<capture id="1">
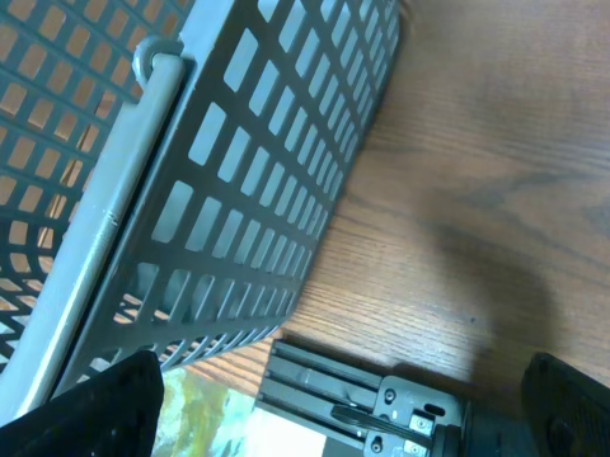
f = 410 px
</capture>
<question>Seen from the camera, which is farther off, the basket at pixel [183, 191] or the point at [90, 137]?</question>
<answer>point at [90, 137]</answer>
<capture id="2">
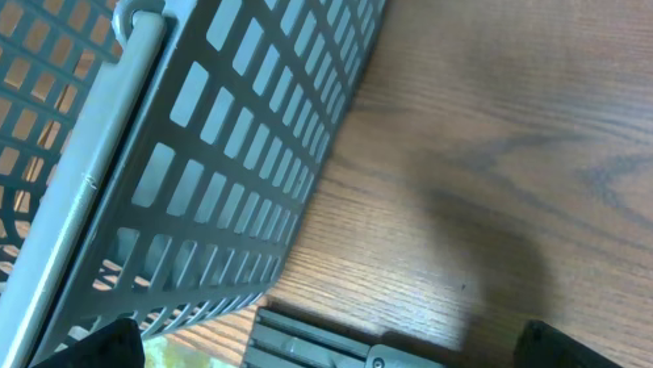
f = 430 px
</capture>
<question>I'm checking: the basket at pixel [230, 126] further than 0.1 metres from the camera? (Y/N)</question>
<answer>Y</answer>
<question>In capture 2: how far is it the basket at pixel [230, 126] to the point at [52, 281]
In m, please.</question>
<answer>0.103</answer>
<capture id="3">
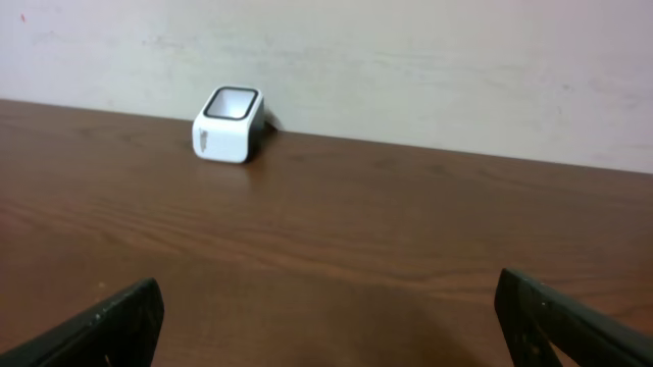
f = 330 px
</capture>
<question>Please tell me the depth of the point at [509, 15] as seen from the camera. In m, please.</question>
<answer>0.473</answer>
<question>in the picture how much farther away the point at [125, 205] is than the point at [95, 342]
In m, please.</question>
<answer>0.336</answer>
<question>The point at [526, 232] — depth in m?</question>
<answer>0.393</answer>
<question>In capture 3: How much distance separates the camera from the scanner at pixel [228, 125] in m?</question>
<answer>0.473</answer>
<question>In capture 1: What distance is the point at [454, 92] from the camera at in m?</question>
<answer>0.387</answer>
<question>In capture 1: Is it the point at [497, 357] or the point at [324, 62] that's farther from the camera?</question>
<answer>point at [497, 357]</answer>
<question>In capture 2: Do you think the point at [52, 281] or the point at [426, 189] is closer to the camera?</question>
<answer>point at [52, 281]</answer>
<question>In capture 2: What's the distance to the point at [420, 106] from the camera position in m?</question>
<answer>0.393</answer>
